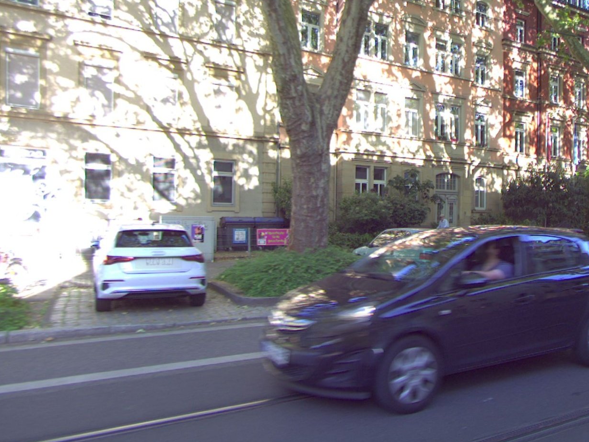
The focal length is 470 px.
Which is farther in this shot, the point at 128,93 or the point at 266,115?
the point at 266,115

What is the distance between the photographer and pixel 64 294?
9356mm

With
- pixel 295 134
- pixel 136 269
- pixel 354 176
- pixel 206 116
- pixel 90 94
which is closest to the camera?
pixel 136 269

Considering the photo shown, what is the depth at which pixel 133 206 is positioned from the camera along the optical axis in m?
19.8

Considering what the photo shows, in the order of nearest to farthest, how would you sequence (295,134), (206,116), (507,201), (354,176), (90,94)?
1. (295,134)
2. (90,94)
3. (206,116)
4. (354,176)
5. (507,201)

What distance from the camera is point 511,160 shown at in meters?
27.9

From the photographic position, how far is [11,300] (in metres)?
8.80

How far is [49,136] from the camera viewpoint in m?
18.7

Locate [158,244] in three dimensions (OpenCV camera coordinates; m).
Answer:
(-2.17, 0.37, 8.02)

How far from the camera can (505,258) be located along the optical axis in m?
5.03

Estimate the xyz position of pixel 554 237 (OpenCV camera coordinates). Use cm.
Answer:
(270, 17, 461)

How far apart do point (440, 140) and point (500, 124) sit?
5583mm

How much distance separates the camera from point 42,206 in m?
18.9

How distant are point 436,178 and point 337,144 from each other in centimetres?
653

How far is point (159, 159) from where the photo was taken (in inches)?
797

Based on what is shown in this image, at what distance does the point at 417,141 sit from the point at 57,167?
1633 centimetres

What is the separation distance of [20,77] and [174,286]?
14412mm

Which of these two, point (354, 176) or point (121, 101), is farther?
point (354, 176)

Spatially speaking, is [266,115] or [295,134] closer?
[295,134]

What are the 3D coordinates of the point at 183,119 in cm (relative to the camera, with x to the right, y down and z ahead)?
(-457, -410, 2055)

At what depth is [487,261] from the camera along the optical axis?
13.7 ft

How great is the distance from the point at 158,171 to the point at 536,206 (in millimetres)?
19717

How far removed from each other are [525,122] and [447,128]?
7.20 m
